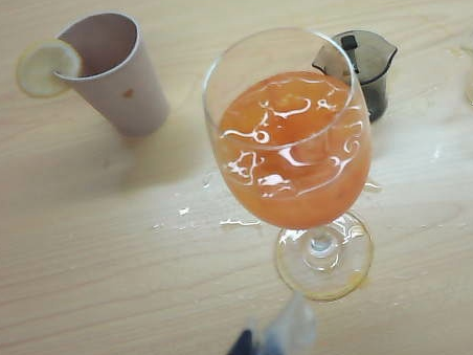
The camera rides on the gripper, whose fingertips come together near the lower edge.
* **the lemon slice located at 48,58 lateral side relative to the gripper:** Left.
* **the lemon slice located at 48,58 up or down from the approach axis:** Down.
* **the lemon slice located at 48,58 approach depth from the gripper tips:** 289 mm.
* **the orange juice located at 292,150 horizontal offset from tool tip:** 4 mm right.
